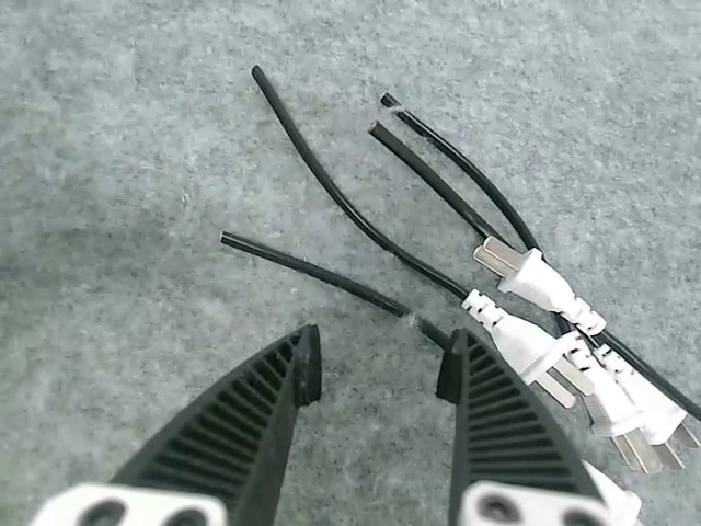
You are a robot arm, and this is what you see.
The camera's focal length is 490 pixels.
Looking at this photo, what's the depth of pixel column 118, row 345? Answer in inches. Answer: approx. 6.2 inches
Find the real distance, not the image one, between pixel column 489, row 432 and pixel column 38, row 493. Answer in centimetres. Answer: approx. 12.6 centimetres
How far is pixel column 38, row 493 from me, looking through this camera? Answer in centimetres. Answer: approx. 13.7 centimetres
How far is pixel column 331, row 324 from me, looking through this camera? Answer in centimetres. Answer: approx. 17.7 centimetres
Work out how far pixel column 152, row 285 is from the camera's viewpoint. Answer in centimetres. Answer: approx. 16.5 centimetres
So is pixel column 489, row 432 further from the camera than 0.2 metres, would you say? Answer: no
